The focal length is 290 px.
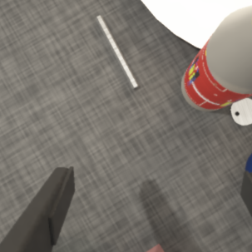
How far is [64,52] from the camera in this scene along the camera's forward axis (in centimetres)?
25.9

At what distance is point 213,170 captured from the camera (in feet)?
0.818

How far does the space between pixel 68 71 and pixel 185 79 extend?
0.103m

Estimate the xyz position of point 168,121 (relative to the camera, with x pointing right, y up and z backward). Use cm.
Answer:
(3.7, 0.5, -25.3)

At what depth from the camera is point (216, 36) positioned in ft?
0.494

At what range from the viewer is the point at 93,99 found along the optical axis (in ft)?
0.840

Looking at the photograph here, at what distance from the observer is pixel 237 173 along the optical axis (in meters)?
0.249

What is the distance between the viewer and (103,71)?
0.257 meters

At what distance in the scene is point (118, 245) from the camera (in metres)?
0.247

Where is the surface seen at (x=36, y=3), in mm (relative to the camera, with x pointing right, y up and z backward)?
(-82, 112, -263)

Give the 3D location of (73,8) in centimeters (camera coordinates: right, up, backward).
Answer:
(-4.8, 10.9, -26.2)

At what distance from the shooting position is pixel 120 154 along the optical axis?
0.828ft

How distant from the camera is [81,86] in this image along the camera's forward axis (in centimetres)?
25.7
